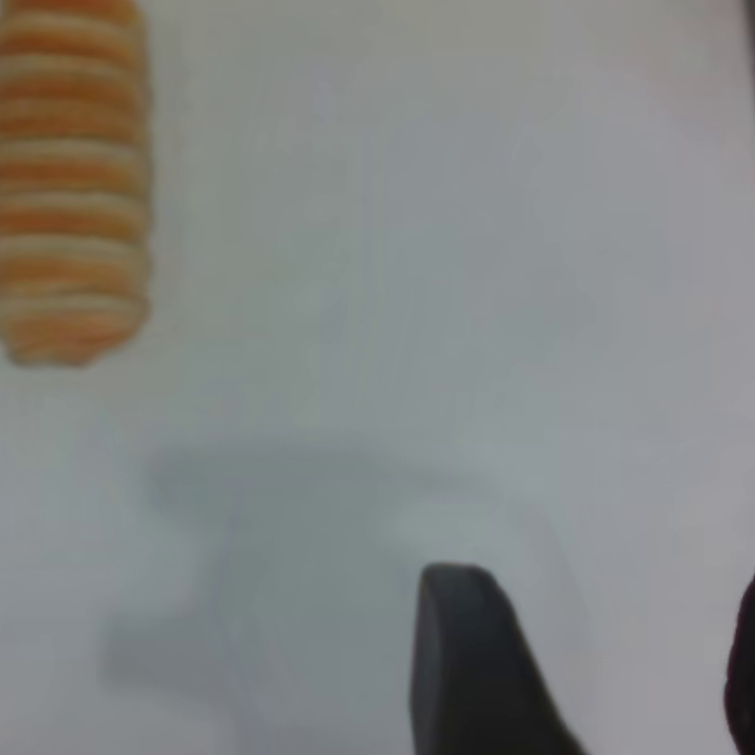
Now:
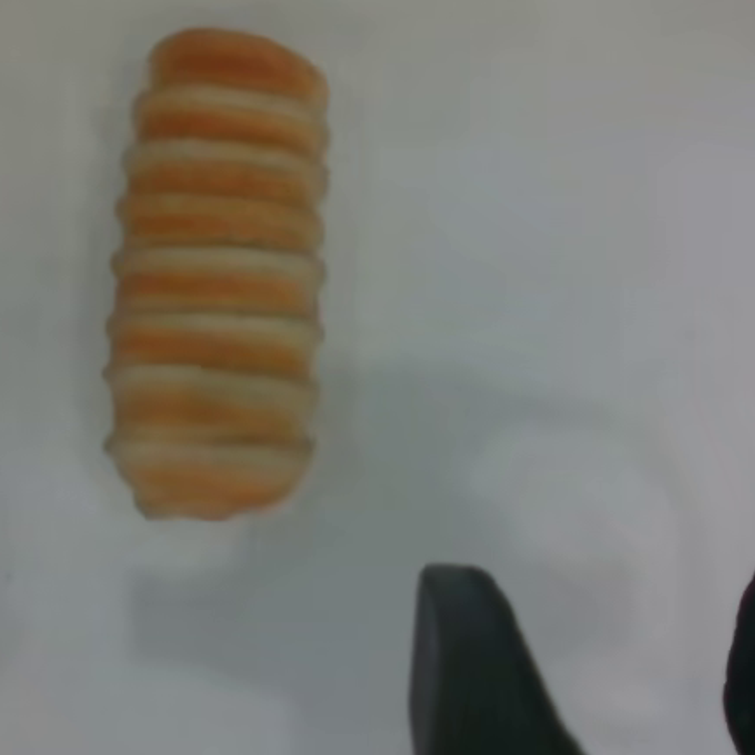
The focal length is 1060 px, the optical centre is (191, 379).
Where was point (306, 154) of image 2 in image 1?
[128, 68]
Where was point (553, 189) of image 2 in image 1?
[335, 98]
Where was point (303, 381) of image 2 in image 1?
[138, 246]
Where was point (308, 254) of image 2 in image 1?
[134, 146]
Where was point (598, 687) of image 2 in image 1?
[392, 487]
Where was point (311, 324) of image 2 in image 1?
[142, 207]
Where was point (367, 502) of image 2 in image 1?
[202, 353]
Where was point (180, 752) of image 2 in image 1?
[59, 561]
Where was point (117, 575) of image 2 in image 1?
out of view
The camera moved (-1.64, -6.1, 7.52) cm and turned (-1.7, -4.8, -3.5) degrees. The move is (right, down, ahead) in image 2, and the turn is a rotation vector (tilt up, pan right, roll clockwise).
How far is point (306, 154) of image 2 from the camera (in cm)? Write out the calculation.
Match in image 1: (128, 68)
Lens distortion: small
With the camera's turn undone = (128, 68) rotated by (1.7, 4.8, 3.5) degrees = (237, 33)
Shift in y = 33 − 154 = -121 px
Pixels from centre = 33 − 379 = -346 px
Depth = (focal length × move down − pixels from centre × move ahead) ÷ shift = (1060 × (-6.1) − (-346) × 7.52) ÷ (-121) = (-6466 − (-2601.92)) ÷ (-121) = -3864.08 ÷ (-121) = 31.9 cm
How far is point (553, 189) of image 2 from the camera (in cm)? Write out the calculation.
Match in image 1: (335, 98)
Lens distortion: small
With the camera's turn undone = (335, 98) rotated by (1.7, 4.8, 3.5) degrees = (447, 72)
Shift in y = 72 − 189 = -117 px
Pixels from centre = 72 − 379 = -307 px
Depth = (focal length × move down − pixels from centre × move ahead) ÷ shift = (1060 × (-6.1) − (-307) × 7.52) ÷ (-117) = (-6466 − (-2308.64)) ÷ (-117) = -4157.36 ÷ (-117) = 35.5 cm
